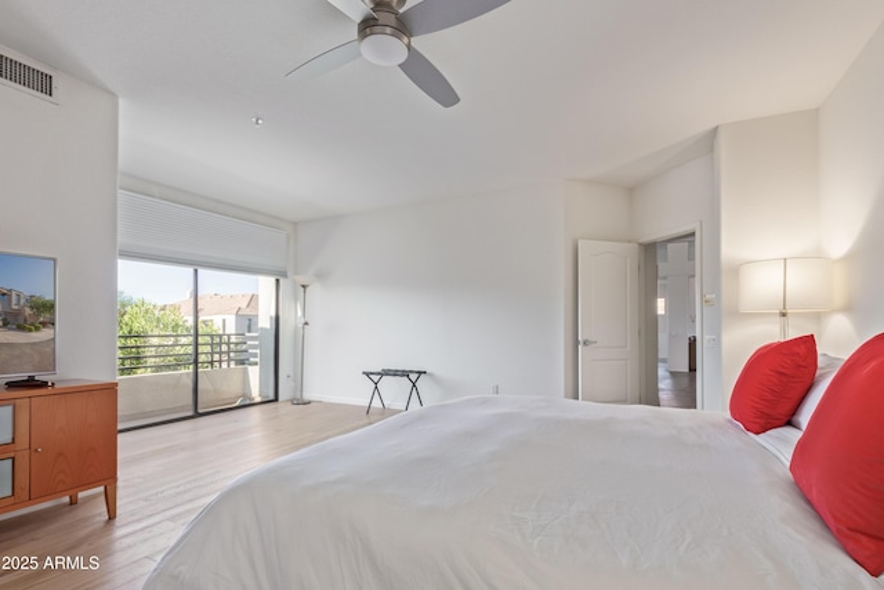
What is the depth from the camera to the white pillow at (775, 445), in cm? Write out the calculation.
Edge pixels: (754, 435), (789, 466)
Actual size parallel to the image plane: about 16.2 cm
Size in the image = sqrt((789 - 754)^2 + (466 - 435)^2) = 47 px
Focal length: about 440 px
Distance = focal length * actual size / size in the image = 440 * 16.2 / 47 = 151.7 cm
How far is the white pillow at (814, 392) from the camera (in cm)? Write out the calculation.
Edge pixels: (833, 356), (792, 425)
Actual size parallel to the image plane: about 30.3 cm
Size in the image = sqrt((833 - 792)^2 + (425 - 356)^2) = 80 px
Distance = focal length * actual size / size in the image = 440 * 30.3 / 80 = 166.7 cm
